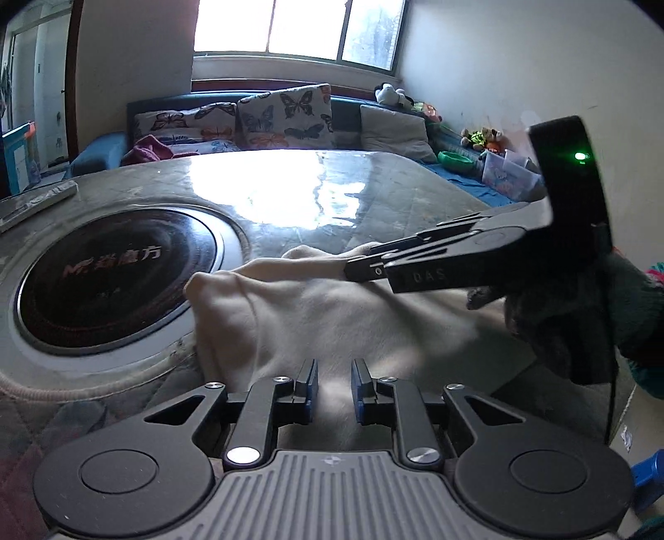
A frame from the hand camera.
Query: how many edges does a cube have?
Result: A cube has 12 edges.
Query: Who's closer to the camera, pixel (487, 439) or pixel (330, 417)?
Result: Pixel (487, 439)
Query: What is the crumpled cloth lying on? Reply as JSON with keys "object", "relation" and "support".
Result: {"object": "crumpled cloth", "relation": "on", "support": "table"}
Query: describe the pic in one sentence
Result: Two black grippers, one in the foreground and one held in a gloved hand at the right, are at a cream cloth on a covered table, with a sofa, cushions and a bright window behind.
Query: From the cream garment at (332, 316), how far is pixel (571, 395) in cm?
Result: Approx. 22.0 cm
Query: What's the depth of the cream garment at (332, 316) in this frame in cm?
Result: Approx. 19.1 cm
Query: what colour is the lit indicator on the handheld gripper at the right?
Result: The lit indicator is green.
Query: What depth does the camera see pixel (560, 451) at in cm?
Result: Approx. 5.0 cm
